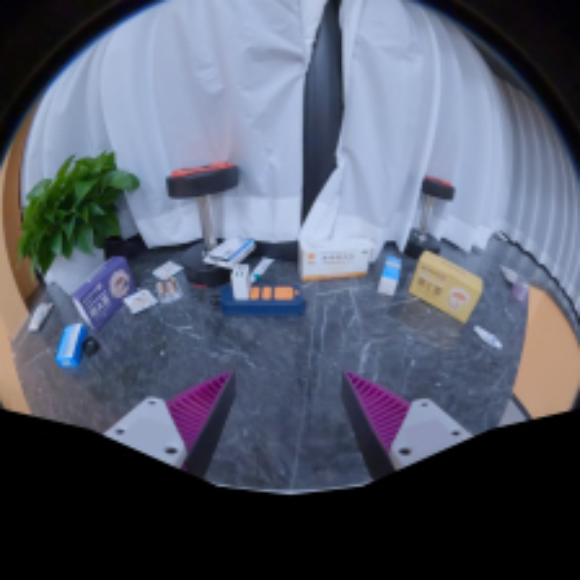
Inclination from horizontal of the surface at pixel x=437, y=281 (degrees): 89 degrees
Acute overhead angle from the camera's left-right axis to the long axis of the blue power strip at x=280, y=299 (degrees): 2 degrees
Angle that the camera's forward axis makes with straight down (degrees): 53 degrees
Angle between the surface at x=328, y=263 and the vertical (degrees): 1 degree
